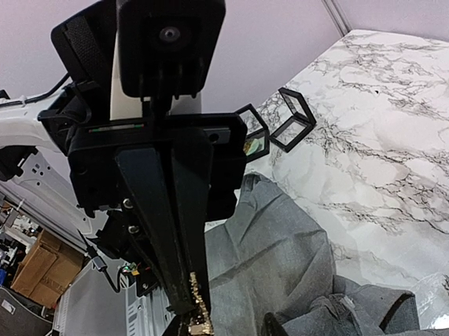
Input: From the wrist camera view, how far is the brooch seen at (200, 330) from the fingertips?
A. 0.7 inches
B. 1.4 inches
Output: A. 0.7 inches
